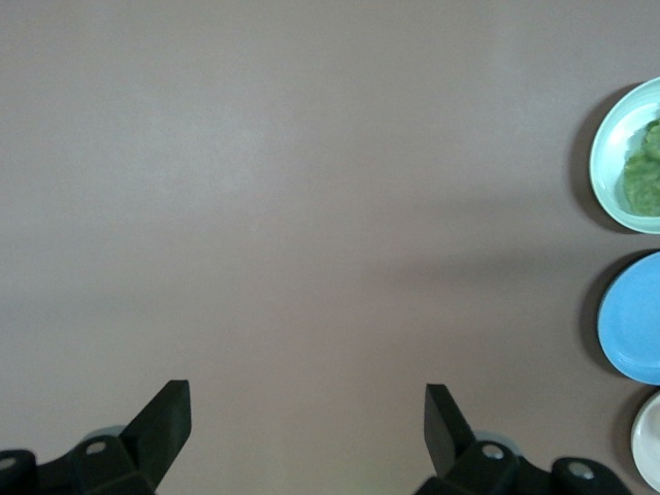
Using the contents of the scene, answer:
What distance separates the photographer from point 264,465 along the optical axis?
0.612 meters

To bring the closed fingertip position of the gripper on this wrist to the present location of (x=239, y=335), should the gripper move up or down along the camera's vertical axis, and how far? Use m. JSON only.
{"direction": "down", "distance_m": 0.059}

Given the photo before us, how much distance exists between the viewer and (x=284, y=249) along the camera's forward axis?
56.0 cm

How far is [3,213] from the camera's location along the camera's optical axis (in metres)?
0.549

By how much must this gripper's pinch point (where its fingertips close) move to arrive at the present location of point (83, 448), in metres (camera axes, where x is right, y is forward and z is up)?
(-0.058, -0.056, 0.009)

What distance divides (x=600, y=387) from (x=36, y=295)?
830mm

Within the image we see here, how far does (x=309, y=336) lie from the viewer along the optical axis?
1.899 ft

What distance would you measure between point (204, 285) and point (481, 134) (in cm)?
43.2

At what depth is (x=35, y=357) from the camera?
0.585m

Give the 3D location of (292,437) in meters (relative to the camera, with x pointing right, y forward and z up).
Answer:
(-0.062, 0.603, -0.282)

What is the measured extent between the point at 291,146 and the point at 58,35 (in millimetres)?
328

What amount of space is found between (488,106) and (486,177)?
0.302 feet

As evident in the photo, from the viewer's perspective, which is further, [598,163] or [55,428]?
[55,428]

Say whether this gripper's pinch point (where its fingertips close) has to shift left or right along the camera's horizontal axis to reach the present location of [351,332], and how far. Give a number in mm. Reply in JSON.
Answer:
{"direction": "right", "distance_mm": 36}

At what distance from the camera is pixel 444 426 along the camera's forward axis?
0.121m

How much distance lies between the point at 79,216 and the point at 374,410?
506 mm

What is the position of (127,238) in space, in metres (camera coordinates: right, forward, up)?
(-0.289, 0.557, 0.019)

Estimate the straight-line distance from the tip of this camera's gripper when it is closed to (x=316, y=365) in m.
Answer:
0.433

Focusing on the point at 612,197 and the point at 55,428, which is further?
the point at 55,428

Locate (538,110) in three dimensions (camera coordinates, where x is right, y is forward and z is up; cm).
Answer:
(27.0, 52.1, 18.5)

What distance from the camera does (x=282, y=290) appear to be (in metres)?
0.568

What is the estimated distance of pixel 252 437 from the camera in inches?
23.76

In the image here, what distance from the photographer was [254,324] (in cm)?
57.5

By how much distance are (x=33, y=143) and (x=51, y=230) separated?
4.64 inches

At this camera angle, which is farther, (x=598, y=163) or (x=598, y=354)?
(x=598, y=354)
